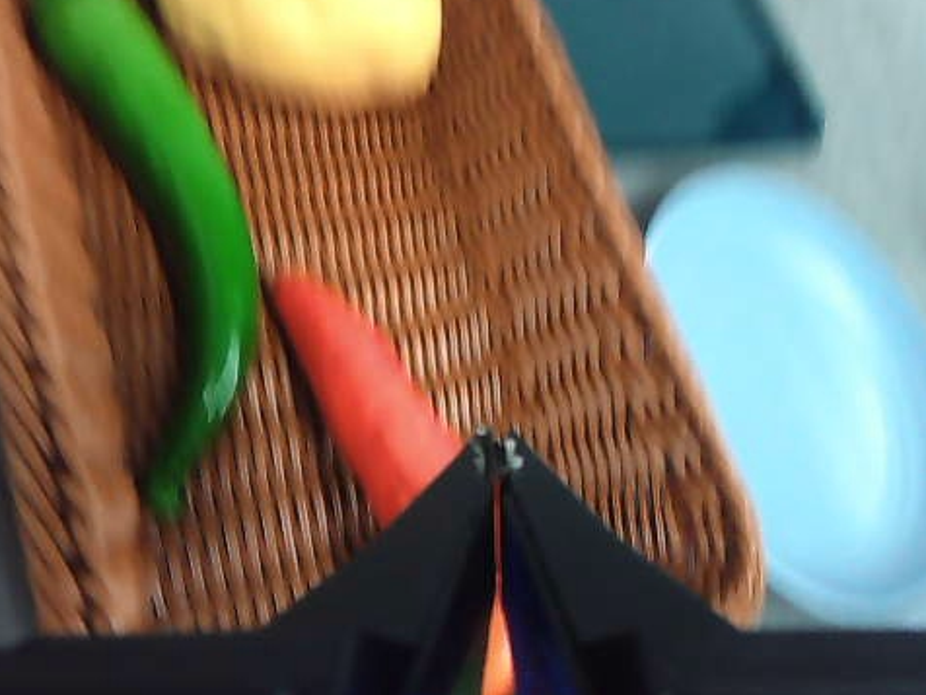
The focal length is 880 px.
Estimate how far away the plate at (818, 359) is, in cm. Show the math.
Physical size ≈ 22.0 cm
Opposite edges: (741, 167), (909, 609)
Size in the image = √((909 − 741)² + (609 − 167)²) = 473 px
Distance = focal length × physical size ÷ size in the image = 880 × 22.0 ÷ 473 = 40.9 cm
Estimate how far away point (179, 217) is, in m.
0.25
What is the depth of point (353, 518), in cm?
26.5
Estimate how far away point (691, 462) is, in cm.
27.1
